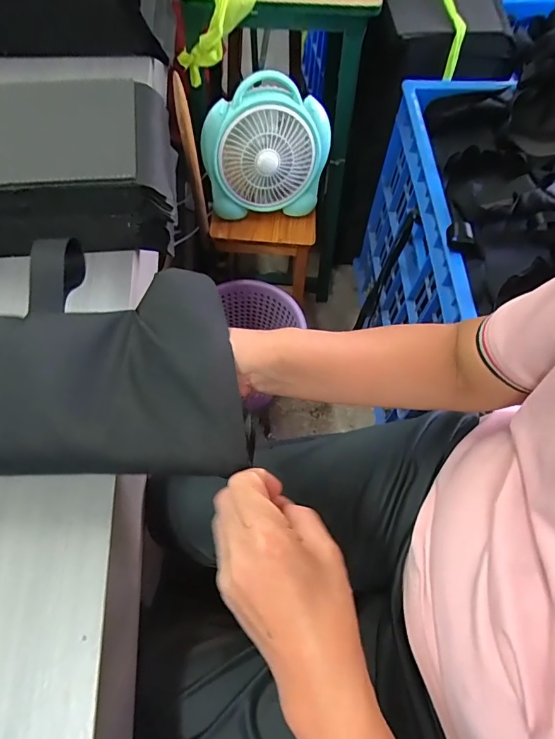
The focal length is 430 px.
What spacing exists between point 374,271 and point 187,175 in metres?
0.532

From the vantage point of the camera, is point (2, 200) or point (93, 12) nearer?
point (2, 200)

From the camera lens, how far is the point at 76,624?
30.2 cm

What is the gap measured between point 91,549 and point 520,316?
14.60 inches

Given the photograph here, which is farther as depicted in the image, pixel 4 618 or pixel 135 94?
pixel 135 94

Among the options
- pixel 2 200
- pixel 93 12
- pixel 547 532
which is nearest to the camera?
pixel 547 532

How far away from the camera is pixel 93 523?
33.3 cm

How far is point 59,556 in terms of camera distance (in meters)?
0.323

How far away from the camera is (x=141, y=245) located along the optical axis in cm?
48.7

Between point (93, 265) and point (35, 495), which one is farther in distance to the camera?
point (93, 265)

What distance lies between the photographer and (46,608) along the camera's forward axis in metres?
0.307

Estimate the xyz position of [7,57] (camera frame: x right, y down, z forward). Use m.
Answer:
(-0.394, -0.447, 0.650)

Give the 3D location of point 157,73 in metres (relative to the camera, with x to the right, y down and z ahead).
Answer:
(-0.190, -0.454, 0.706)

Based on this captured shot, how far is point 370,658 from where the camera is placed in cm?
38.6

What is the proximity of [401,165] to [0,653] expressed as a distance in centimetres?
103.6

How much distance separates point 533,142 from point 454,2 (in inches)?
13.56

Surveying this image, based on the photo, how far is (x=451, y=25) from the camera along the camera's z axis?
92.9 cm

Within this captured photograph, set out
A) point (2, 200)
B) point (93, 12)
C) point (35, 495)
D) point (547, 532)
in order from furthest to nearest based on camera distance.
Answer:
1. point (93, 12)
2. point (2, 200)
3. point (35, 495)
4. point (547, 532)

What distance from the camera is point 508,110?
2.733ft

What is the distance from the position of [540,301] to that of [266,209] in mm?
707

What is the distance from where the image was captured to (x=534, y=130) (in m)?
0.826

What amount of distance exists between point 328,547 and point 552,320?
210 mm

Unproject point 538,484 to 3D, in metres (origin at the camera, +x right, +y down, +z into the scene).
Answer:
(0.177, 0.081, 0.300)
